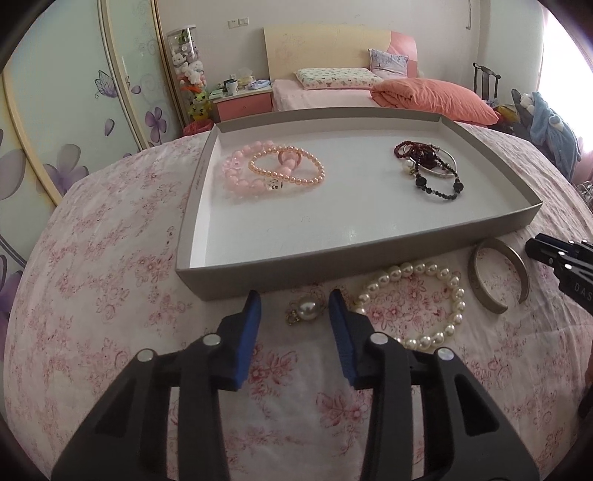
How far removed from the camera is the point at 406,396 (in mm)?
49

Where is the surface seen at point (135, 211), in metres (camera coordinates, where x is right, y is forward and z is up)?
(-0.170, 0.197, 0.032)

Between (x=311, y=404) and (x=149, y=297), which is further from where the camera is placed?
(x=149, y=297)

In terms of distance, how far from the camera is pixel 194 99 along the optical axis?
59.27 inches

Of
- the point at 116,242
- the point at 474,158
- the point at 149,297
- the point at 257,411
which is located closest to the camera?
the point at 257,411

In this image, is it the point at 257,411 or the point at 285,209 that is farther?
the point at 285,209

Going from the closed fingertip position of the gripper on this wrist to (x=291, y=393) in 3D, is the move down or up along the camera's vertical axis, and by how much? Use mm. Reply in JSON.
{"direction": "down", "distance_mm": 42}

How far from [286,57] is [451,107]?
1411 mm

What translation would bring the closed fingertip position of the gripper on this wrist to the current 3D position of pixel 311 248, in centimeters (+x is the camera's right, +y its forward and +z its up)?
(1.1, 2.2, 3.0)

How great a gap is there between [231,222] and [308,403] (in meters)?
0.136

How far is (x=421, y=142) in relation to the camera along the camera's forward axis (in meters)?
0.246

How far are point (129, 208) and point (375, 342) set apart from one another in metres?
0.261

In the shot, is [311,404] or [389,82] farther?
[389,82]

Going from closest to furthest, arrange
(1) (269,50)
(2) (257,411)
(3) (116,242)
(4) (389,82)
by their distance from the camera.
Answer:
(2) (257,411)
(3) (116,242)
(4) (389,82)
(1) (269,50)

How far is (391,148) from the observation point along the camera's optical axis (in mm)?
233

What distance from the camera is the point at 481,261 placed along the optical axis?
13.4 cm

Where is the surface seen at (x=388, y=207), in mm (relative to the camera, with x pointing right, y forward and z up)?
(76, 173, 28)

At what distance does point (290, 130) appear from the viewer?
25.3cm

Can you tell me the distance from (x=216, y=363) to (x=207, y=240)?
0.110m

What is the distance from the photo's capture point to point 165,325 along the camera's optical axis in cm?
12.1

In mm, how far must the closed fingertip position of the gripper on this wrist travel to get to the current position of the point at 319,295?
14

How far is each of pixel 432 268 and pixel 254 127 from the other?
239 millimetres

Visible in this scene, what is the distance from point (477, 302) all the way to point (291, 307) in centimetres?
12.8

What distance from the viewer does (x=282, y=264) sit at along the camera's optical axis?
0.362 ft

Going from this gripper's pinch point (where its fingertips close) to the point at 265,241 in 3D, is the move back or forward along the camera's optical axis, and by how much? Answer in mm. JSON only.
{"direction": "forward", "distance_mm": 29}

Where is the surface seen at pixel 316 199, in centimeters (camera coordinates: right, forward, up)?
(1.7, 18.3, 3.5)

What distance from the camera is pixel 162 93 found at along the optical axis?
131.5cm
